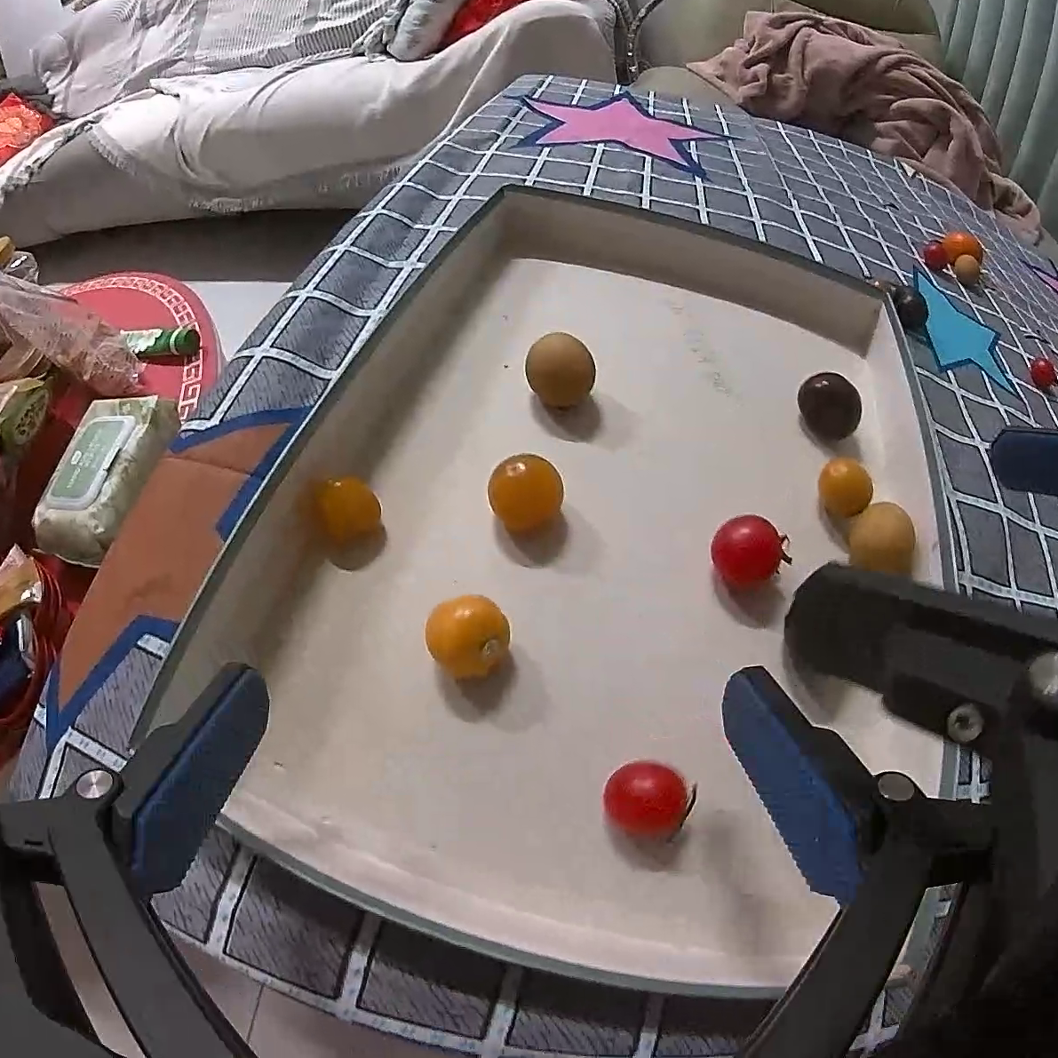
Question: Which direction would be a mistaken instruction for sliding from the red tomato near (x=647, y=799) over to the small orange fruit near (x=469, y=634) in this image, right or left?
Answer: right

Question: If the red tomato near (x=647, y=799) and the small orange fruit near (x=469, y=634) got mixed up and traded places, where would the red tomato near (x=647, y=799) sit relative to the small orange fruit near (x=469, y=634) afterward, right or left?
Answer: left

Question: Suppose the image is mirrored top-to-bottom; is the red tomato near (x=647, y=799) then positioned higher in it than the small orange fruit near (x=469, y=634)?
Answer: yes

